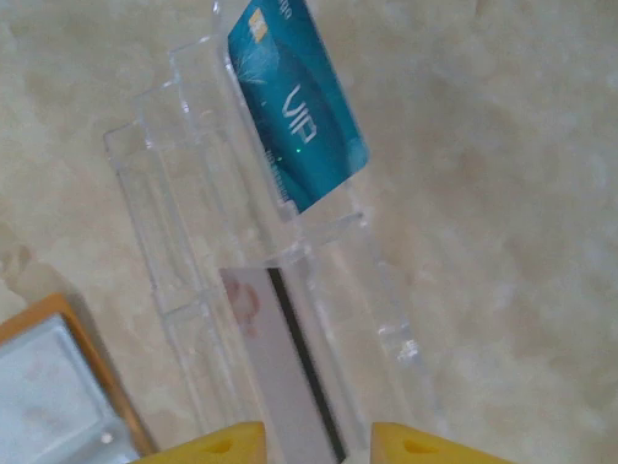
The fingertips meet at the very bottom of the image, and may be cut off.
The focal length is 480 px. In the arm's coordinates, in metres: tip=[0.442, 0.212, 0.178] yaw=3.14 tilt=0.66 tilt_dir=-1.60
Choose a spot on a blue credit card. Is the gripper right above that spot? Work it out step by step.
Blue credit card: pixel (291, 101)
Spot straight below the gripper: (310, 396)
Error right in the image ≈ -0.008 m
Error up in the image ≈ 0.116 m
Image right, in the arm's axes = (cos(yaw), sin(yaw)) = (cos(3.14), sin(3.14)) = (-1.000, 0.002)
Image up, in the arm's axes = (-sin(yaw), cos(yaw)) = (-0.002, -1.000)
Move = error right · image right + error up · image up = -0.008 · (-1.000, 0.002) + 0.116 · (-0.002, -1.000) = (0.008, -0.116) m
Target = tip + move = (0.442, 0.212) + (0.008, -0.116) = (0.450, 0.096) m
Distance to move = √(0.008² + (-0.116)²) = 0.116 m
Lined up (within 0.02 m)? 0.116 ≥ 0.02, so no
